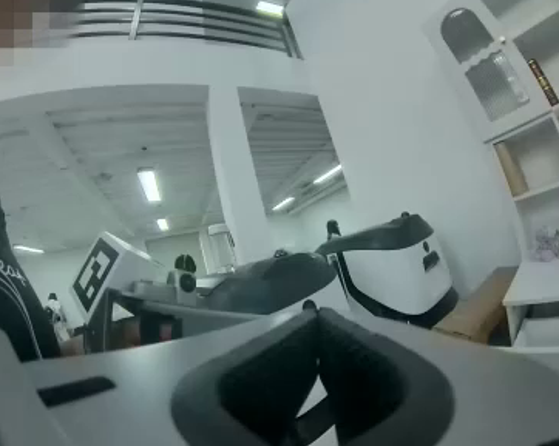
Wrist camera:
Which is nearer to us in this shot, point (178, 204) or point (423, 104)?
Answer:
point (423, 104)
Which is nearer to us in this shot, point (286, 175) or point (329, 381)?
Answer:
point (329, 381)
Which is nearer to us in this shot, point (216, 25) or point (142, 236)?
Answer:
point (216, 25)
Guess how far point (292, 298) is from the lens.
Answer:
around 0.63 metres
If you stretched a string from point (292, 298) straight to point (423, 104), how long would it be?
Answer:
around 1.29 metres
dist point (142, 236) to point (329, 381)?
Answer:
around 5.59 metres
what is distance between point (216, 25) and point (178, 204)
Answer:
around 3.36 metres
